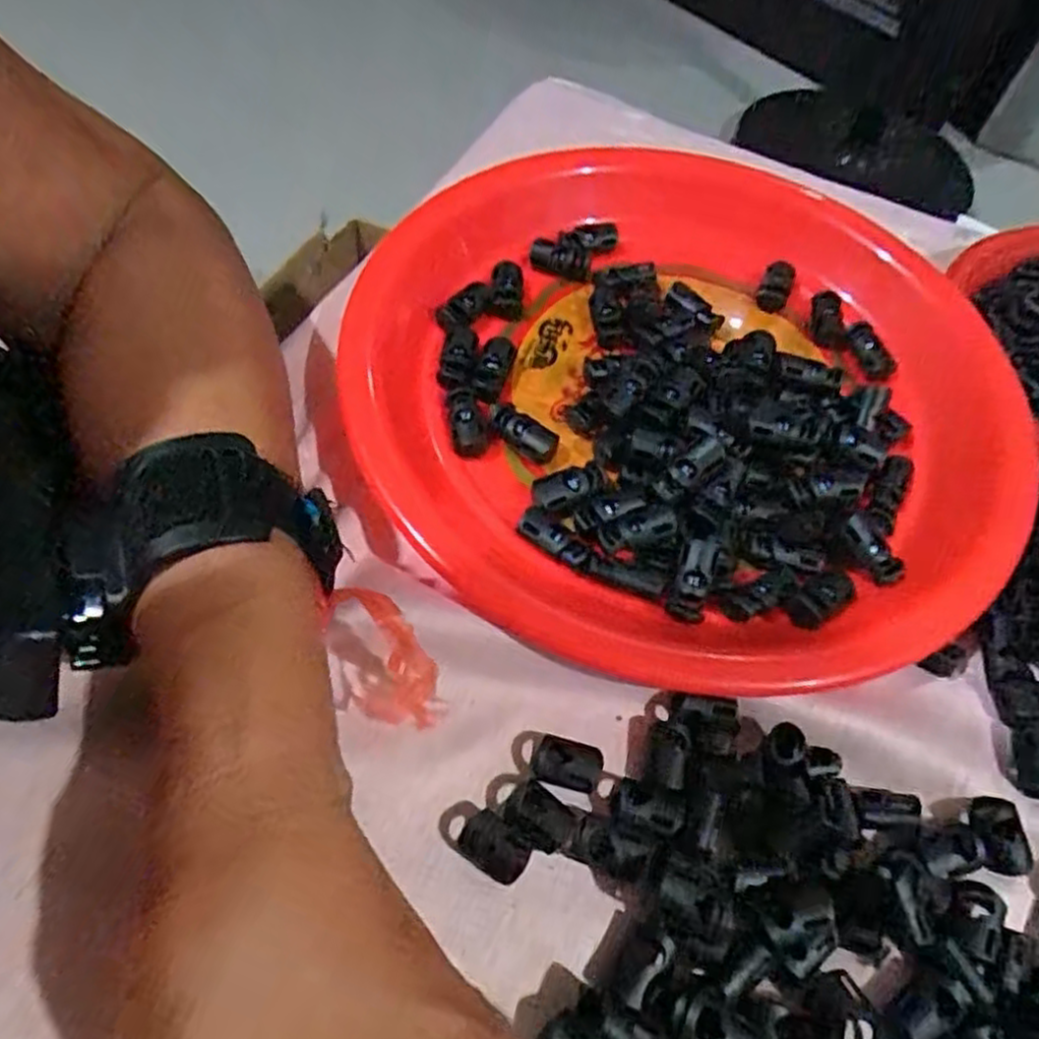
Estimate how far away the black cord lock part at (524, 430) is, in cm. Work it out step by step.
Opposite edges: (491, 413), (555, 454)
Real span ≈ 2.9 cm
Span in the image = sqrt((555 - 491)^2 + (454 - 413)^2) = 76 px
Focal length ≈ 750 px
Distance = focal length * real span / span in the image = 750 * 2.9 / 76 = 28.6 cm
